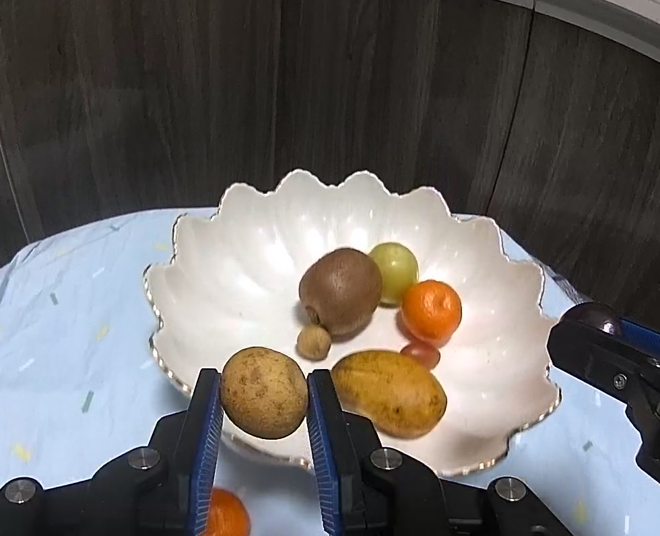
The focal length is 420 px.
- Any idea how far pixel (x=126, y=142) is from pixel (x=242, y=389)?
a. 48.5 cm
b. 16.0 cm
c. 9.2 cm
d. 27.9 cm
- a
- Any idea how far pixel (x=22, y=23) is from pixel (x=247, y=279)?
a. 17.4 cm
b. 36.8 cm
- b
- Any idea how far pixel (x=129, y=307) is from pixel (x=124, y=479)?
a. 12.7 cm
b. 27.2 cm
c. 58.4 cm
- b
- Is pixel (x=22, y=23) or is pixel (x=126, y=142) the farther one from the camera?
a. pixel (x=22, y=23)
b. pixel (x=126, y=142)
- b
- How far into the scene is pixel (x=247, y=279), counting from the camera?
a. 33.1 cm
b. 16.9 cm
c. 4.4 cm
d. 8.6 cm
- a
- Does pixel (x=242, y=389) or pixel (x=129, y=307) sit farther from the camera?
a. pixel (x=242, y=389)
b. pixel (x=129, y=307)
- b
